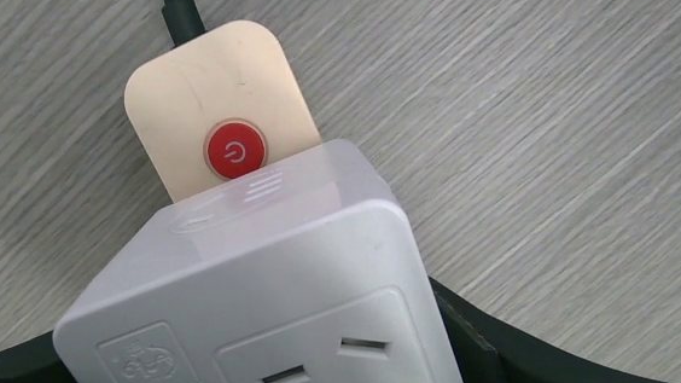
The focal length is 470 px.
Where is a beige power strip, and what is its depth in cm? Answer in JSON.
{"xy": [215, 108], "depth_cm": 13.0}
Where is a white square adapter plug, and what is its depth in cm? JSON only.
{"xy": [258, 349], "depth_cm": 7.4}
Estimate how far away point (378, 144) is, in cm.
16.2
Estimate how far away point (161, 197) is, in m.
0.161
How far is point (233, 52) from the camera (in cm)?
12.8
